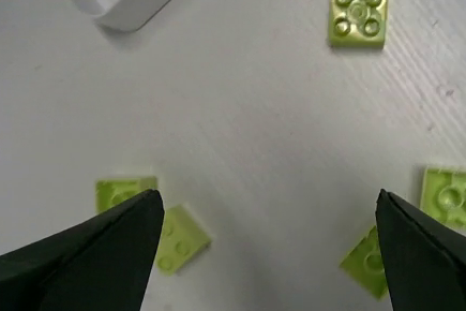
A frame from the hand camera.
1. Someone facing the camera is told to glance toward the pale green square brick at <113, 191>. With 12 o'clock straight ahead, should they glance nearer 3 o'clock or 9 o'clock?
3 o'clock
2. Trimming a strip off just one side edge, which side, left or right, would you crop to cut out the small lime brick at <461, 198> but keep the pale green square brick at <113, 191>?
right
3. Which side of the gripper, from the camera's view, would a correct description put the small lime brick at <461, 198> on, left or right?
right
